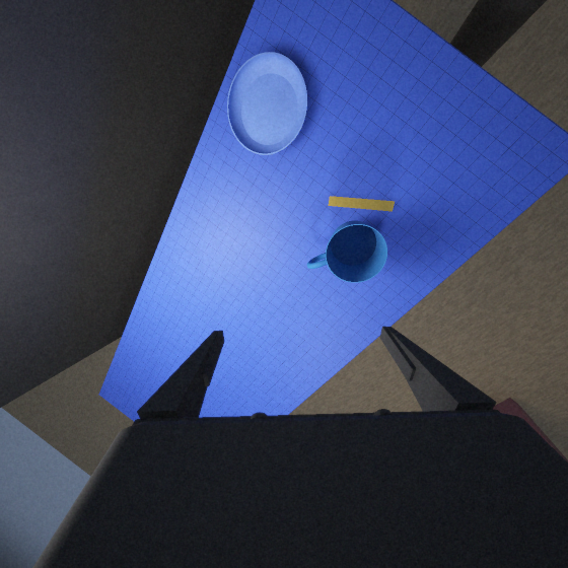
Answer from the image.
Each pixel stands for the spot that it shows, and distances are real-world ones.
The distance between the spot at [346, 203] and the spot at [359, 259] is 4.2 inches.
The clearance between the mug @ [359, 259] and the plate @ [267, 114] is 6.4 inches.
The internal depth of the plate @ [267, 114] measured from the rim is 0.7 inches.
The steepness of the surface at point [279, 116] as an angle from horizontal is 0°.
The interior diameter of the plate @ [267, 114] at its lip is 5.4 inches.
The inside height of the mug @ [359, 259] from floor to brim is 3.9 inches.
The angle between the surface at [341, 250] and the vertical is 90°.
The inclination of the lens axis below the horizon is 66°.
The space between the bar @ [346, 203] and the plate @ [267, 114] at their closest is 4.3 inches.
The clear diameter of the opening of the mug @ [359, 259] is 3.3 inches.
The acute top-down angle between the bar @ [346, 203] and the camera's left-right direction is 5°.
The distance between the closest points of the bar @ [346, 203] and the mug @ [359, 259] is 0.8 inches.
